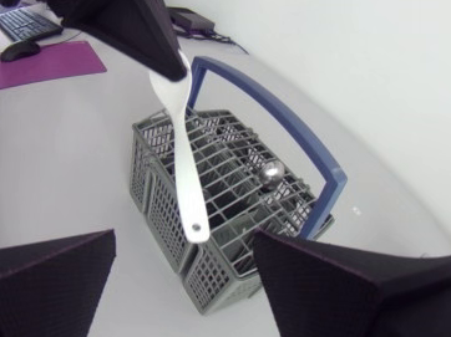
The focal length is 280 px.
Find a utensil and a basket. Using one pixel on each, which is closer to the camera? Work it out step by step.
Utensil: pixel (172, 91), depth ~ 17.9 cm
Basket: pixel (247, 208), depth ~ 26.2 cm
Depths: 17.9 < 26.2
Closer to the camera: utensil
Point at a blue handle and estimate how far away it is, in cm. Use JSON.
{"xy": [325, 163], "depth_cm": 19.5}
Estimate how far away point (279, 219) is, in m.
0.262
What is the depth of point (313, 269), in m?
0.063
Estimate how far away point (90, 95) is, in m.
0.578
